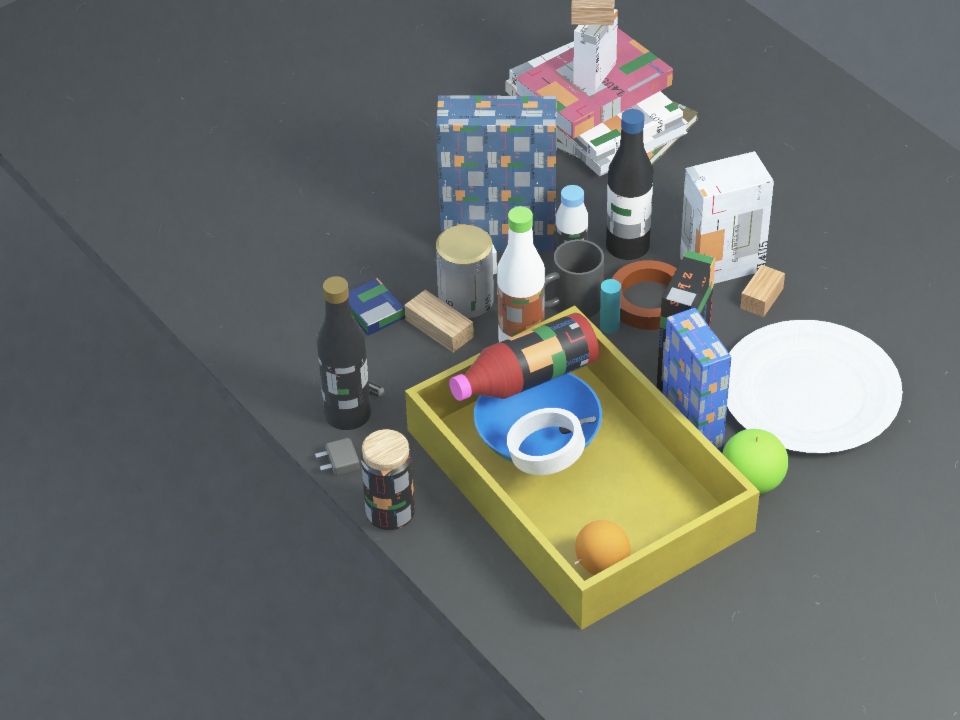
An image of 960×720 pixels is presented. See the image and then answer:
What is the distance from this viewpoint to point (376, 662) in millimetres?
3476

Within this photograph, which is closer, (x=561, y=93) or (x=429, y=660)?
(x=561, y=93)

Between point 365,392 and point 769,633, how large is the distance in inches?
23.37

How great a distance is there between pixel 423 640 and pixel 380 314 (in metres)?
0.76

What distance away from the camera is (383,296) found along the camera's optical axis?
2.96m

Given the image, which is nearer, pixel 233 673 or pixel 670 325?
pixel 670 325

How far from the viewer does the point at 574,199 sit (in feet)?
9.55

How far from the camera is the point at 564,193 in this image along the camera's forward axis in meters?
2.92

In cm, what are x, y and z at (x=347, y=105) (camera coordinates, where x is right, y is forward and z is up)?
(-19.5, 326.1, 37.4)

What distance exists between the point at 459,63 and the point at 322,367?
74.3 cm

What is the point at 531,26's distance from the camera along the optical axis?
133.02 inches

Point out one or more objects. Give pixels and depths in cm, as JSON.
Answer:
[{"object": "box", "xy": [498, 164], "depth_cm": 292.5}]

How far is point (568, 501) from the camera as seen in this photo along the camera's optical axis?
2733 millimetres

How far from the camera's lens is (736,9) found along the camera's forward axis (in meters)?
3.40

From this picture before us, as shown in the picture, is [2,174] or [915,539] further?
[2,174]

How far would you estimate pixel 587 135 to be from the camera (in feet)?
10.23

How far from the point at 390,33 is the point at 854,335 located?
0.91 metres

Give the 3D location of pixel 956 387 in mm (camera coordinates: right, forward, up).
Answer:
(614, 2854, -35)
